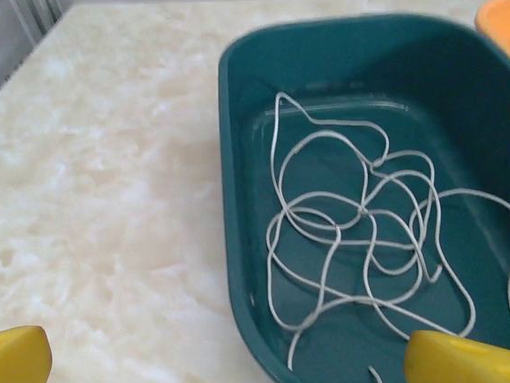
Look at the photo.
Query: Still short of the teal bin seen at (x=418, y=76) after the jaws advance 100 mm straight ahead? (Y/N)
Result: Y
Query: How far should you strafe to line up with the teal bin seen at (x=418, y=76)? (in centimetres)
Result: About 13.8 cm to the right, I think.
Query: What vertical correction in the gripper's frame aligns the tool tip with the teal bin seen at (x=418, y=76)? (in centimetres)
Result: Go 5.0 cm up.
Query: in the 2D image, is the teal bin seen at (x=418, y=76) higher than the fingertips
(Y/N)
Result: Y.
